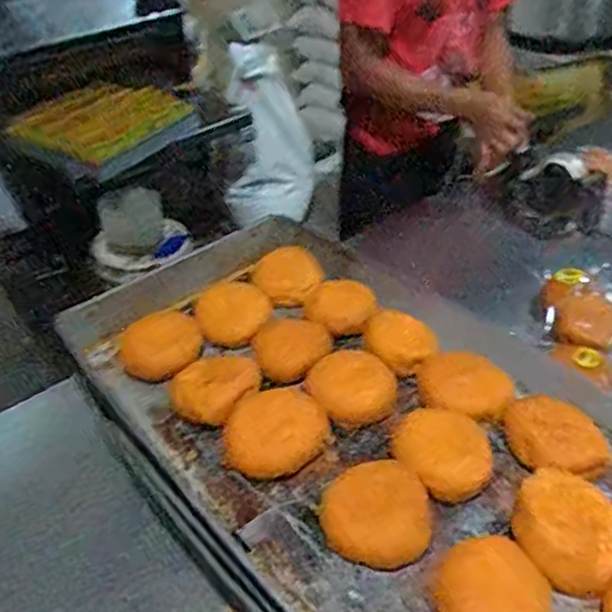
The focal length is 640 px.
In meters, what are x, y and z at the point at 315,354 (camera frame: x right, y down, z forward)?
(0.012, 0.063, 0.824)

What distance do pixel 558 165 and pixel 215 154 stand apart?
161.1cm

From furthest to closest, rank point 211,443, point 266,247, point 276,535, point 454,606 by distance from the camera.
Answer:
point 266,247, point 211,443, point 276,535, point 454,606

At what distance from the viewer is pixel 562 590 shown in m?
0.570

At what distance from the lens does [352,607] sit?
1.867 ft

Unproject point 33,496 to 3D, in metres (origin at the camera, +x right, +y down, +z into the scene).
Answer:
(-0.315, 0.220, 0.742)

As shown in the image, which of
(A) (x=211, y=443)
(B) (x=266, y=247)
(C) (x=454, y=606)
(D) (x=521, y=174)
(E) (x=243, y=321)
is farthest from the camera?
(D) (x=521, y=174)

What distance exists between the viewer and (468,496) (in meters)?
0.642

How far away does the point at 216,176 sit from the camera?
2.875 metres

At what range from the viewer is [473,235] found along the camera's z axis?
1433 mm

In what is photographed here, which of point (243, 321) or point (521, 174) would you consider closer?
point (243, 321)

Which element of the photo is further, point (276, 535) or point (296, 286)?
point (296, 286)

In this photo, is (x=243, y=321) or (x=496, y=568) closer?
(x=496, y=568)

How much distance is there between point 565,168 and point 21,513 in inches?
44.54

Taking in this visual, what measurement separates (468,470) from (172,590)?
36.0cm

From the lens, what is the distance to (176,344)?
826 mm

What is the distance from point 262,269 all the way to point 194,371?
0.653 ft

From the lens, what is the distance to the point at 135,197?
252.3 cm

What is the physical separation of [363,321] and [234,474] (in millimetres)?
275

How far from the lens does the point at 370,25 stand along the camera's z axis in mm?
1335

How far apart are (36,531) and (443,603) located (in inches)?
18.36

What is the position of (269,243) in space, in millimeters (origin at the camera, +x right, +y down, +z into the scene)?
(-55, -94, 965)

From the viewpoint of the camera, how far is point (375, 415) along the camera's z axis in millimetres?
723
